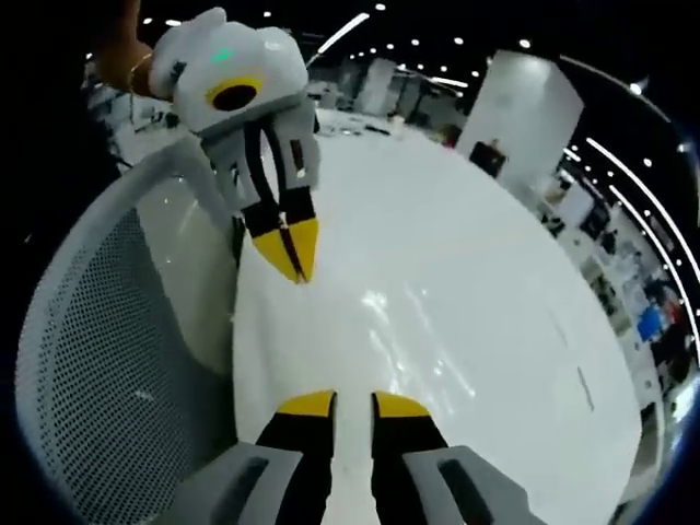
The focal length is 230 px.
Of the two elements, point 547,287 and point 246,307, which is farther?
point 547,287

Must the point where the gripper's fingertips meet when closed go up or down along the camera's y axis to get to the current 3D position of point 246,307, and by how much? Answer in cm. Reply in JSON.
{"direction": "up", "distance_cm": 2.4}

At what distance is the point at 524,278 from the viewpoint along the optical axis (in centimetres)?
42.2

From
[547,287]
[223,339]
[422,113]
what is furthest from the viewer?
[422,113]

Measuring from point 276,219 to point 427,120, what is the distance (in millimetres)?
5196

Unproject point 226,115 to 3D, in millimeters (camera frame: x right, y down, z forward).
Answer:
(-71, -93, 93)

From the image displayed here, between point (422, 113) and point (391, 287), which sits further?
point (422, 113)

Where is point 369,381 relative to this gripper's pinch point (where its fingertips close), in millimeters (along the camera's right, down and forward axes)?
(6, 45, 82)

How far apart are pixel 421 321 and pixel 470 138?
118.38 inches

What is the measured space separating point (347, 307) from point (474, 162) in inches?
100.09

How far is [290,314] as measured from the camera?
239 millimetres

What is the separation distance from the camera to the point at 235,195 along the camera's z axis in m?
0.139

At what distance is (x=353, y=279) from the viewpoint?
0.962 feet

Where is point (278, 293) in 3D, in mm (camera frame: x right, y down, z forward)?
(-82, 17, 252)

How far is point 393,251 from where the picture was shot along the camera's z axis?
35.3cm

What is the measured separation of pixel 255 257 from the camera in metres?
0.278

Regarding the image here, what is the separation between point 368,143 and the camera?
0.775 m

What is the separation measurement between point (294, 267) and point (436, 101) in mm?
5226

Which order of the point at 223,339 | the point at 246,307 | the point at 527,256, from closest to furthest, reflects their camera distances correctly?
the point at 223,339 → the point at 246,307 → the point at 527,256

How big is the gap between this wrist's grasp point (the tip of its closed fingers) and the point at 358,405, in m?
0.089

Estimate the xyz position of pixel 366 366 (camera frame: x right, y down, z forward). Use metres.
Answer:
(0.015, 0.089, 0.220)

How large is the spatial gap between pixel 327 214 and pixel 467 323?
0.277 metres

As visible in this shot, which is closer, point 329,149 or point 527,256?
point 527,256

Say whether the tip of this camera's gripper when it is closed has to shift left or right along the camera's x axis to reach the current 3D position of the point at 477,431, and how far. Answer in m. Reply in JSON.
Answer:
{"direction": "right", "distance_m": 0.128}

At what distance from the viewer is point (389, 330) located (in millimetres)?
255

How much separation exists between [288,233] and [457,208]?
539mm

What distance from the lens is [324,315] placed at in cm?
24.8
